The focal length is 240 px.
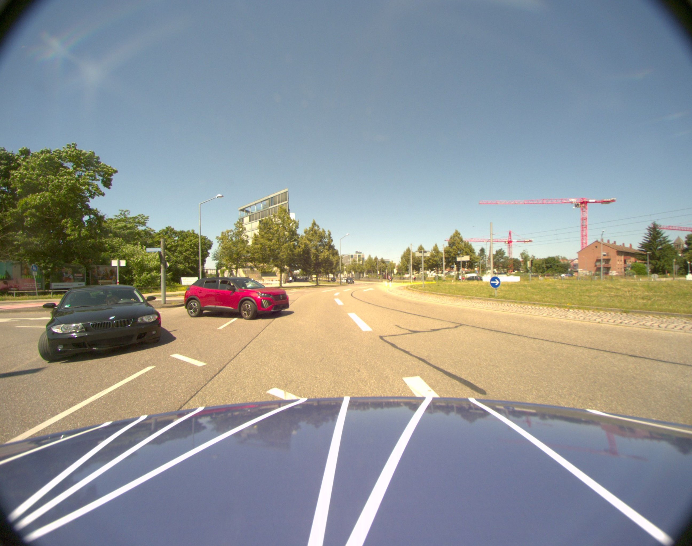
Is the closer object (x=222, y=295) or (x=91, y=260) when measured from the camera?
(x=222, y=295)

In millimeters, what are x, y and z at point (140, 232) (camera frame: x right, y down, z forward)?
(-38479, -8057, 45108)

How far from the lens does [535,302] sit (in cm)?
1012

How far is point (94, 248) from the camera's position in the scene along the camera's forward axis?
2832 cm

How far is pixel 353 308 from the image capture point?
1148 centimetres

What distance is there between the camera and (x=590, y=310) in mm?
8189

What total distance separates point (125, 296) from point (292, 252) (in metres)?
30.1

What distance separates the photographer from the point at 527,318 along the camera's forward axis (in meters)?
7.90

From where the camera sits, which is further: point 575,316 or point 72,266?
point 72,266

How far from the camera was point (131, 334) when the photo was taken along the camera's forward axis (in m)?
5.04

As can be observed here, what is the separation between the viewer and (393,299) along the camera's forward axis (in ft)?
48.7

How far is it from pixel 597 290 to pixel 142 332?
20.1 meters

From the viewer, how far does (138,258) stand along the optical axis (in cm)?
3412

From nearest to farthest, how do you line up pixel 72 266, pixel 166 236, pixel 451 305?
pixel 451 305, pixel 72 266, pixel 166 236

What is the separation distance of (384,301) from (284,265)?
25.3 m

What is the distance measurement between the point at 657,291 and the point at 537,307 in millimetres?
8776

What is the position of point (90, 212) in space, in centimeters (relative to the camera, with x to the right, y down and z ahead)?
(-2456, -606, 2327)

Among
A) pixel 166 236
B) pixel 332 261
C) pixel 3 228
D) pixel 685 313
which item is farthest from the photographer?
pixel 166 236

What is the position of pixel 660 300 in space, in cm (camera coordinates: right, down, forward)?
(1231, 96, 954)

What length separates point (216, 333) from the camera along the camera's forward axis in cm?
721

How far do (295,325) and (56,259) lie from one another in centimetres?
3175

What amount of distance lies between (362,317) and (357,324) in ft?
3.87

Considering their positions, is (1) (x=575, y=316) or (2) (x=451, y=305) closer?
(1) (x=575, y=316)
